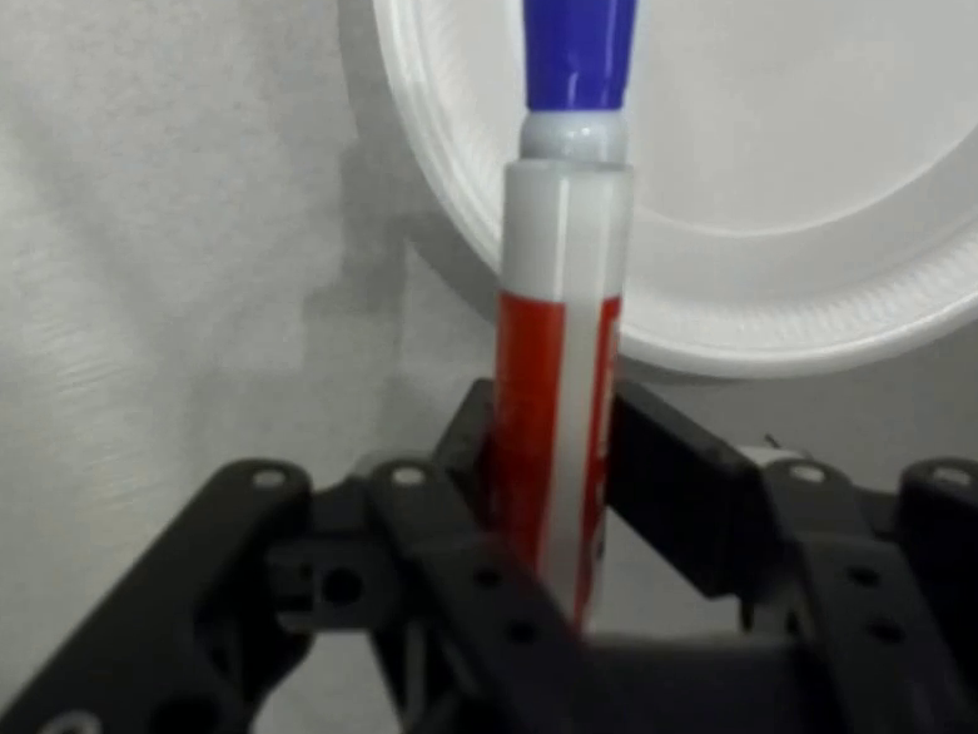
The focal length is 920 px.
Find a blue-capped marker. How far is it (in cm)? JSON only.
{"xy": [580, 38], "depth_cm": 12.7}
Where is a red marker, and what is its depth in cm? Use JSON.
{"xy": [535, 413], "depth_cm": 13.9}
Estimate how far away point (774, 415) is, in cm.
29.5
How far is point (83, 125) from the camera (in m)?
0.237
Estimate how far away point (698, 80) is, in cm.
24.9
